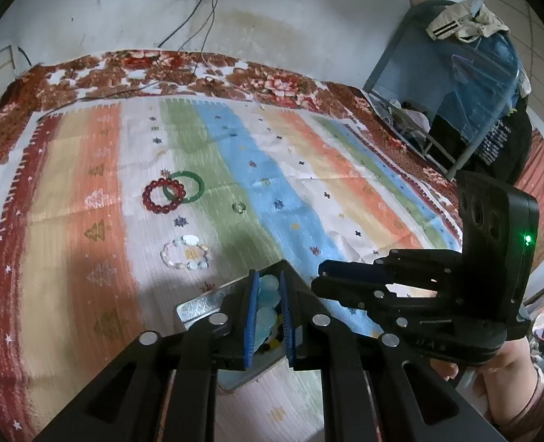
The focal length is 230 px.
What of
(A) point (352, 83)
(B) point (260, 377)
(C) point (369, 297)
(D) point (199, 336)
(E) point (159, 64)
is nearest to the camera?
(D) point (199, 336)

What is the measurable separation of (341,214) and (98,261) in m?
0.467

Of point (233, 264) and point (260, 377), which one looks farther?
point (233, 264)

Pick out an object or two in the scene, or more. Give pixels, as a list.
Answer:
- green bangle (189, 187)

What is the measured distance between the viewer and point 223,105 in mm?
657

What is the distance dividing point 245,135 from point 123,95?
1.399ft

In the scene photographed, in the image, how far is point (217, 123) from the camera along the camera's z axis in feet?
1.849

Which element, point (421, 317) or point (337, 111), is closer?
point (421, 317)

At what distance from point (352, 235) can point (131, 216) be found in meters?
0.410

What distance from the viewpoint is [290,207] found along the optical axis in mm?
437

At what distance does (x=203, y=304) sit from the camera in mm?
201

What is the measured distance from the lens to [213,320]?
78 millimetres

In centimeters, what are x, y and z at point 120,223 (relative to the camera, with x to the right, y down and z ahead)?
(-21.9, 0.3, 27.5)

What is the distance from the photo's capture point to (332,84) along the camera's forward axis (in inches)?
44.58

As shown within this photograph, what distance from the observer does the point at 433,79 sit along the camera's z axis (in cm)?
119.2

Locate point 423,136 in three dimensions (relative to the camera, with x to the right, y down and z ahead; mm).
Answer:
(993, -554, 1165)

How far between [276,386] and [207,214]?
0.883 ft

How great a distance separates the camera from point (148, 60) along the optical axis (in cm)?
66.8
